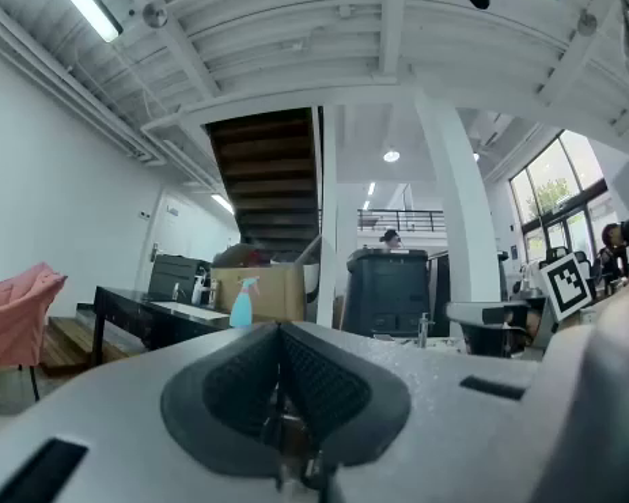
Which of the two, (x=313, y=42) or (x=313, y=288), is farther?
(x=313, y=288)

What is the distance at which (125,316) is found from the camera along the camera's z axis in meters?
0.68

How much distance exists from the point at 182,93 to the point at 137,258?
241.4cm

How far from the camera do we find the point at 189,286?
1431 millimetres

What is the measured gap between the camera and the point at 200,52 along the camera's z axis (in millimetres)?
1131

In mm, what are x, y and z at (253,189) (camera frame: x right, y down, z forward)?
(-794, -815, 2529)

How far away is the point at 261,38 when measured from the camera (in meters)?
1.12

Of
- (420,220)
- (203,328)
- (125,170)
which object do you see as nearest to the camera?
(203,328)

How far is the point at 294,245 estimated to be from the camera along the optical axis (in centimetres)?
325.3

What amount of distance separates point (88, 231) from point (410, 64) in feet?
12.80

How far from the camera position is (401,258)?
141.9 cm

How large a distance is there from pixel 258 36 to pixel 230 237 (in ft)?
14.15

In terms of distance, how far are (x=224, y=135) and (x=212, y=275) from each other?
179.2cm

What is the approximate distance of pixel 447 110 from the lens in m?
1.26

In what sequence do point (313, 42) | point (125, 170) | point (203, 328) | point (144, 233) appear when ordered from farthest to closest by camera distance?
point (144, 233), point (125, 170), point (313, 42), point (203, 328)

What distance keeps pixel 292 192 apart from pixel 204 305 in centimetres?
187.8

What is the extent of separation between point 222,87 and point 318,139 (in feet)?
4.32

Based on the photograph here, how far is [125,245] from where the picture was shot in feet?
6.99

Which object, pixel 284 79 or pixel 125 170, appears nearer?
pixel 284 79

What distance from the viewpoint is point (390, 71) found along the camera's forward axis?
1332 millimetres

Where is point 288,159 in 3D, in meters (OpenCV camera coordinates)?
(-0.287, -1.106, 2.304)

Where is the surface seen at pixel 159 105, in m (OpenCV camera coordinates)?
(-1.755, -1.696, 1.585)

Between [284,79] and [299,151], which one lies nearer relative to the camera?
[284,79]
